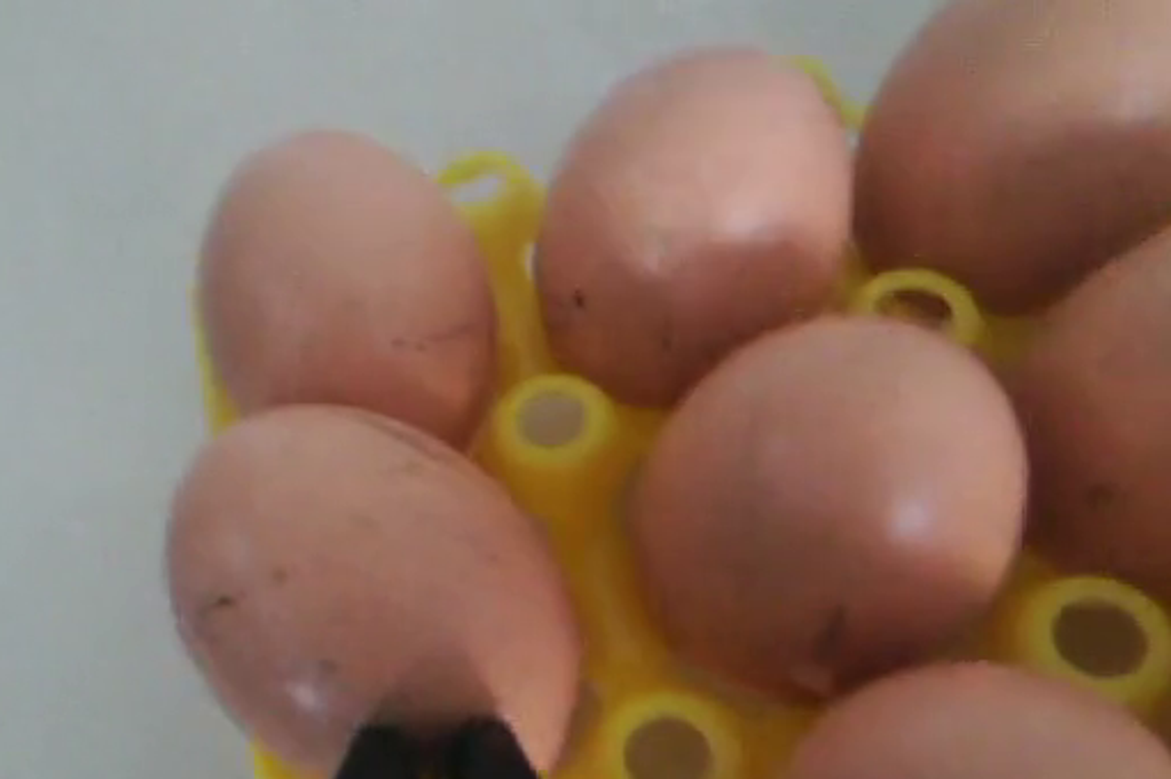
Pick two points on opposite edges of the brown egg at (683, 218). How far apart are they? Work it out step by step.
Physical size ≈ 4.6 cm
Edge pixels: (544, 307), (840, 119)
Size in the image = √((840 − 544)² + (307 − 119)²) = 351 px
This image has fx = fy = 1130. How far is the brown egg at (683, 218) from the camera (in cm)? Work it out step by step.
Distance from the camera = focal length × physical size / size in the image = 1130 × 4.6 / 351 = 14.8 cm
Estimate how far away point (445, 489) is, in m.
0.129
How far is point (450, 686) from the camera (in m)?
0.121
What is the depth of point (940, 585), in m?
0.122
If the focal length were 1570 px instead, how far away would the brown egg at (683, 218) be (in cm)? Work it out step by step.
Distance from the camera = focal length × physical size / size in the image = 1570 × 4.6 / 351 = 20.6 cm
